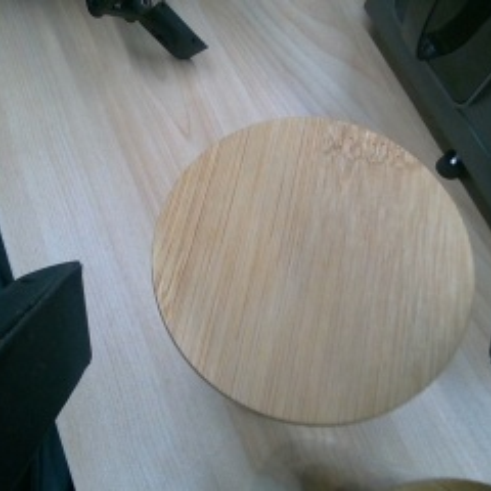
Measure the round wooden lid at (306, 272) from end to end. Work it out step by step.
True span ≈ 6.6 cm
Opposite edges: (154, 272), (471, 272)
Span in pixels = 471 − 154 = 317 px
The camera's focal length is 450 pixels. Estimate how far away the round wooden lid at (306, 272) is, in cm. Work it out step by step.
Depth = focal length × true span / span in pixels = 450 × 6.6 / 317 = 9.4 cm
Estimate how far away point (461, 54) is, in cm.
23.3
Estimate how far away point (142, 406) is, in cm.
22.8
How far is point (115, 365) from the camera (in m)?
0.234
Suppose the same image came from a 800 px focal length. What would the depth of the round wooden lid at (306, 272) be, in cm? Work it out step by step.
Depth = focal length × true span / span in pixels = 800 × 6.6 / 317 = 16.7 cm
